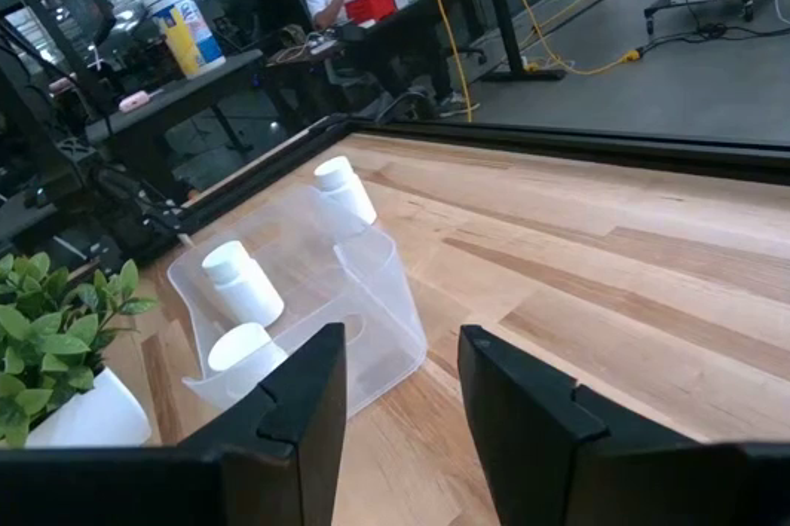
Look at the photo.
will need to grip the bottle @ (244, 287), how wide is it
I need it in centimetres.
about 3.9 cm

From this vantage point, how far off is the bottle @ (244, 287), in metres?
about 0.385 m

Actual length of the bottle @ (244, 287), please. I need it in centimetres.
about 7.8 cm

